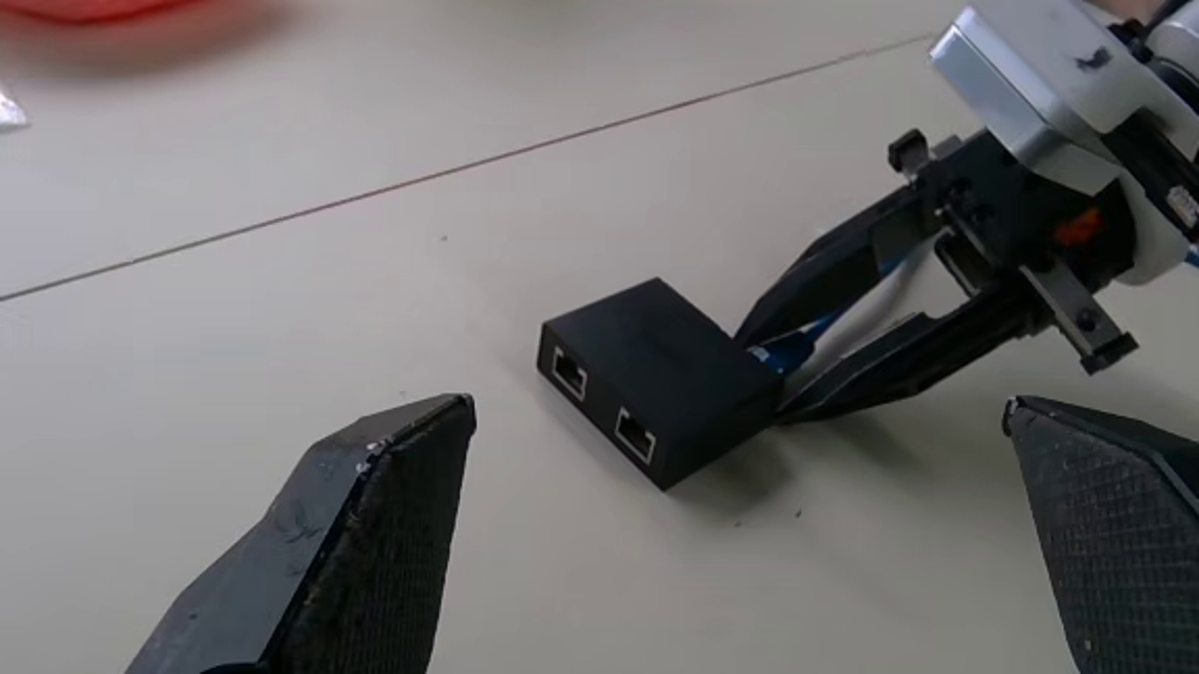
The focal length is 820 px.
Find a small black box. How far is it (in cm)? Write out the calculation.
Pixel: (650, 369)
Edges: (589, 306), (734, 446)
Span in pixels = sqrt((734 - 589)**2 + (446 - 306)**2) = 202 px
Actual span ~ 5.8 cm
Depth = focal length * actual span / span in pixels = 820 * 5.8 / 202 = 23.5 cm
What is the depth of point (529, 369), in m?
0.24
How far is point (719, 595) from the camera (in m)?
0.19
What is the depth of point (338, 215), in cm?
27.0
